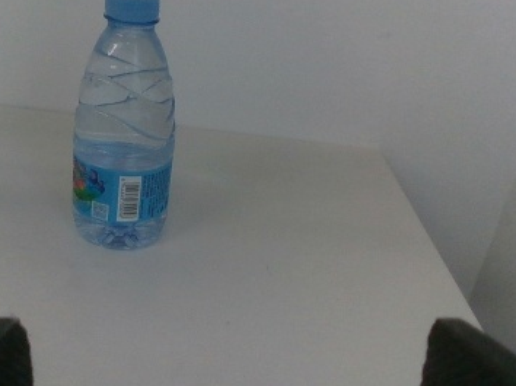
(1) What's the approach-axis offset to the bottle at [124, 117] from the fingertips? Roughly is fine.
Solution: Estimated 30 cm.
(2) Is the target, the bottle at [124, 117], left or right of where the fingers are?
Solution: Left, judging by the image.
